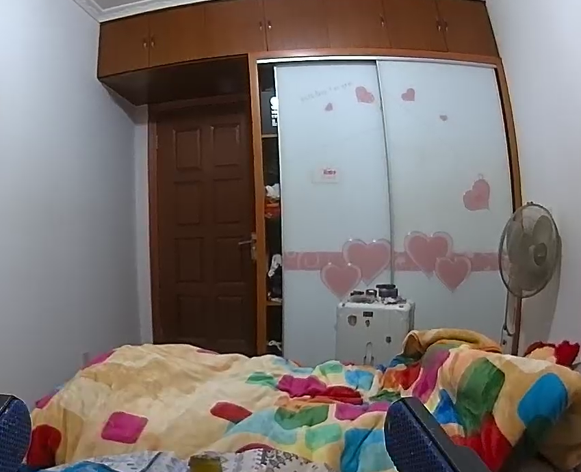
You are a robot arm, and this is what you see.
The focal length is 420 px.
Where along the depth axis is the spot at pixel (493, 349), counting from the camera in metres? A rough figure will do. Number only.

1.1

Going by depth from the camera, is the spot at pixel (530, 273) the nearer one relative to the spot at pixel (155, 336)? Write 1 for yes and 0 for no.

1

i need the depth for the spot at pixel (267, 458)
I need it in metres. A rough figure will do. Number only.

0.6

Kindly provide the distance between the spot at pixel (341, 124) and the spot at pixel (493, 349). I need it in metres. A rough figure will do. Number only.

1.6

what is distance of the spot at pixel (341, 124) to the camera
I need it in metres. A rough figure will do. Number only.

2.4

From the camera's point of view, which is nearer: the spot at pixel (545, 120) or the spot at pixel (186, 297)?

spot at pixel (545, 120)

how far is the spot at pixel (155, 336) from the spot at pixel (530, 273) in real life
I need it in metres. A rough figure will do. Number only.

2.6

